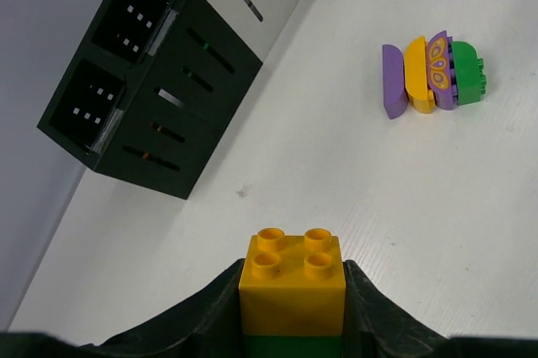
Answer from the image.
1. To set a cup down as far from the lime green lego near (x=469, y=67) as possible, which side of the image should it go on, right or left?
left
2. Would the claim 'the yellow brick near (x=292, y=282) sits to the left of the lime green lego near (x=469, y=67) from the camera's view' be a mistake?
no
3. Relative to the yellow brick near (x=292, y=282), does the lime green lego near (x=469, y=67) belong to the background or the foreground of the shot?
the background
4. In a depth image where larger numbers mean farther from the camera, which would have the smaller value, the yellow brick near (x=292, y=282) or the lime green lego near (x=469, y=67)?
the yellow brick
